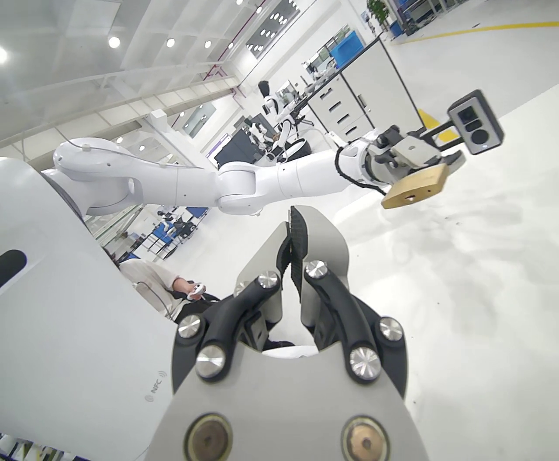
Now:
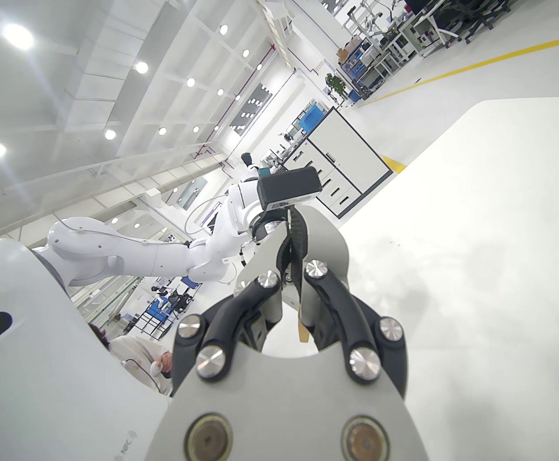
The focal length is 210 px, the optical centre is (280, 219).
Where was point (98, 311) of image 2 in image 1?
[106, 228]
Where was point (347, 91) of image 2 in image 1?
[390, 21]
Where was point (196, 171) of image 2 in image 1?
[205, 95]
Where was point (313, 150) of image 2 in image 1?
[345, 89]
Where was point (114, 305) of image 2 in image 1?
[121, 224]
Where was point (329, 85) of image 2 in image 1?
[370, 9]
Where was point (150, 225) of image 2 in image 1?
[155, 150]
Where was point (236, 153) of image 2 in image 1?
[250, 79]
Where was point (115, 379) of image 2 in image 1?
[143, 318]
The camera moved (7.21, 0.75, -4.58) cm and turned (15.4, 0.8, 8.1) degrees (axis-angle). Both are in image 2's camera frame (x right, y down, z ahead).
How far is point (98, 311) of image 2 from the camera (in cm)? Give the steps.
Same point in image 1: (106, 228)
Lens distortion: too large to triangulate
Depth ≈ 442.7 cm
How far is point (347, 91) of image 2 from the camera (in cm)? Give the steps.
Same point in image 1: (390, 21)
Lens distortion: too large to triangulate
Depth ≈ 557.1 cm
